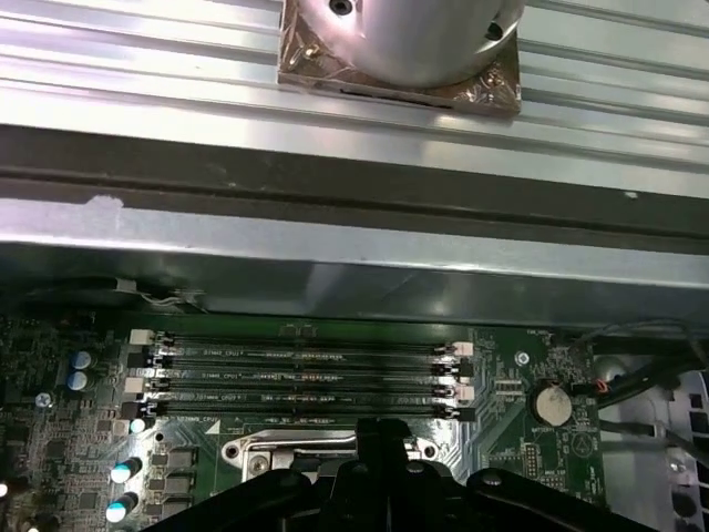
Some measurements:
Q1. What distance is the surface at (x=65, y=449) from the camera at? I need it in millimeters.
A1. 189 mm.

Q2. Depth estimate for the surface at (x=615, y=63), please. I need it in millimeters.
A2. 327 mm.

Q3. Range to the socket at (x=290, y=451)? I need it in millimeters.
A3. 201 mm.

